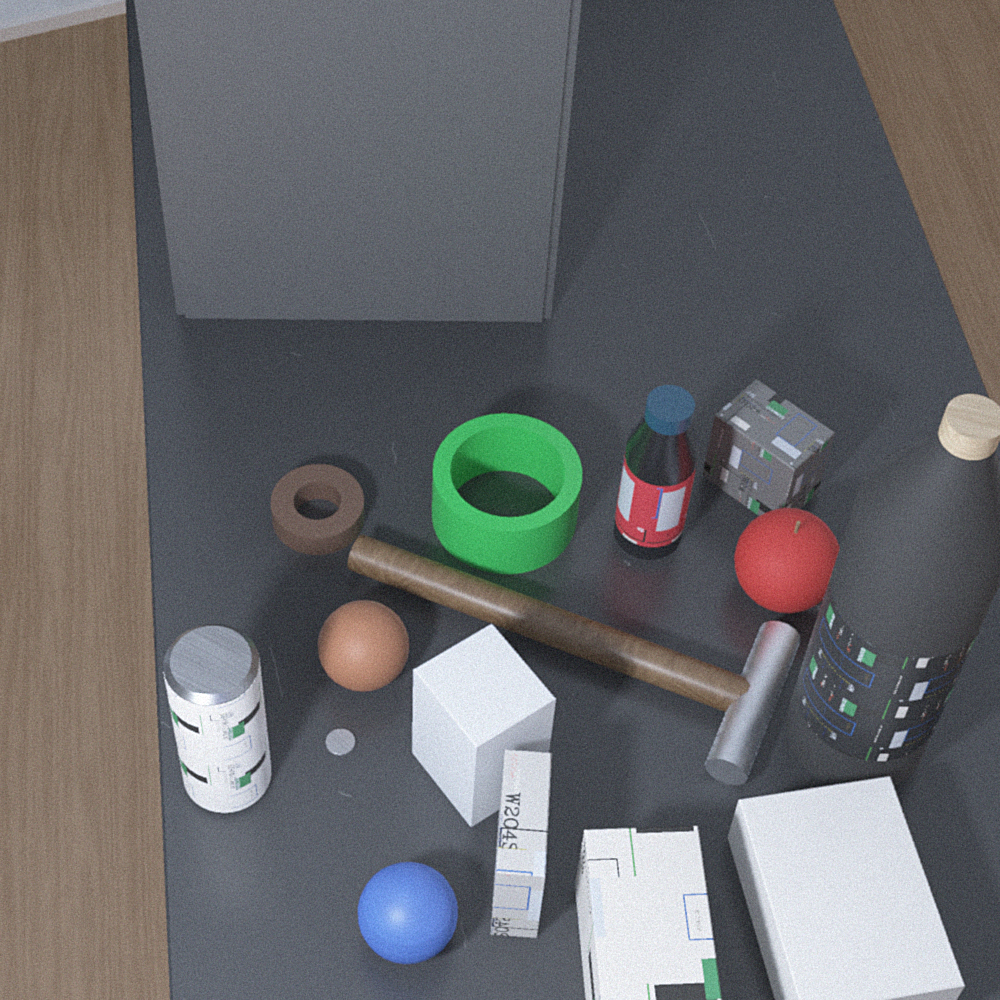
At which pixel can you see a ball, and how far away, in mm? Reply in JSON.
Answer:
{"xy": [407, 912], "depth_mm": 1047}

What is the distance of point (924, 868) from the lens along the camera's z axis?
1.137m

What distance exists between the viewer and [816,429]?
1.254 m

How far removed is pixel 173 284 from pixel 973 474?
635 millimetres

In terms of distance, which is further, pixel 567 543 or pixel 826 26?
pixel 826 26

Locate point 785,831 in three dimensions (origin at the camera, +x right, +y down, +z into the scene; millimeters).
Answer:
(165, 192, 1094)

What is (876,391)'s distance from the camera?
53.75 inches

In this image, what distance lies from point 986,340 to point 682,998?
1.809 m

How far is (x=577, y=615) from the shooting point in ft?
3.967

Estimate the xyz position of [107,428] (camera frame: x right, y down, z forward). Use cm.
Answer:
(-51.6, -9.4, 248.2)

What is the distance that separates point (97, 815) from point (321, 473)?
1.006 meters

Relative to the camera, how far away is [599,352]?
1.376 meters

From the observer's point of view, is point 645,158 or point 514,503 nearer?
point 514,503

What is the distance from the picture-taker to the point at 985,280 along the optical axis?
2717mm

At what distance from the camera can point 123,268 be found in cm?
265.7

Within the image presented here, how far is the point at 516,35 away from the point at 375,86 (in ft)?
0.322

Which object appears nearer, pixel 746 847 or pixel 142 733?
pixel 746 847

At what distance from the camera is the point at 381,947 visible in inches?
41.56
